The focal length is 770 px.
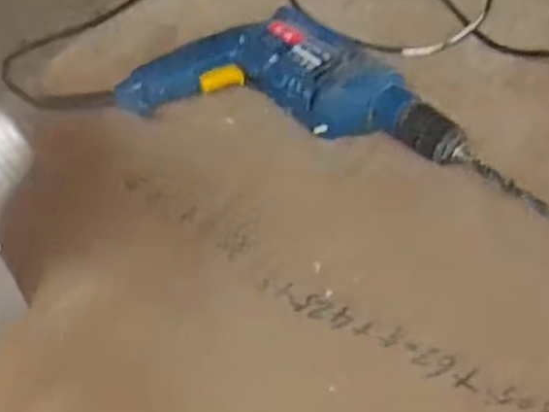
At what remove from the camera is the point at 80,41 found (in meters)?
0.808

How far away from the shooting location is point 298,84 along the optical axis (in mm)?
676

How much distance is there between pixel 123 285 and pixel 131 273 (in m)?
0.013

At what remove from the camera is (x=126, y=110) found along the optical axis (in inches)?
27.52

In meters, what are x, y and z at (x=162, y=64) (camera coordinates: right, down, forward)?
(-0.106, -0.133, 0.727)

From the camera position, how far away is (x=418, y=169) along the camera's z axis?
0.668m

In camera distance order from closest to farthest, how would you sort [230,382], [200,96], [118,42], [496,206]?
[230,382] → [496,206] → [200,96] → [118,42]

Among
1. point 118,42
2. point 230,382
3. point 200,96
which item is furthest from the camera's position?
point 118,42

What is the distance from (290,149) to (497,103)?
8.20 inches

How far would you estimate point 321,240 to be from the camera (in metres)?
0.633

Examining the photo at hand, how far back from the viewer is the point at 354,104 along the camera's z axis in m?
0.676

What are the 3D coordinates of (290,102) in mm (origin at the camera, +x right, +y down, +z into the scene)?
(14, -92, 682)

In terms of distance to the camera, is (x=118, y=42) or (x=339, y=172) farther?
(x=118, y=42)

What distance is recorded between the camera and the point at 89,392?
0.558m

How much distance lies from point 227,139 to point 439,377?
10.91 inches

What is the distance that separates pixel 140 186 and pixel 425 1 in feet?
1.266

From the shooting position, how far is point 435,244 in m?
0.625

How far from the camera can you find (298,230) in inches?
25.18

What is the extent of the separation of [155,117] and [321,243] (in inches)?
7.67

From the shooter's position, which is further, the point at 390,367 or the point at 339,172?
the point at 339,172

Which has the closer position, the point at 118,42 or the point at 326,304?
the point at 326,304

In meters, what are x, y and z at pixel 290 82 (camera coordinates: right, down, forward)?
(0.014, -0.110, 0.683)

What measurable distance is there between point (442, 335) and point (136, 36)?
0.447 meters
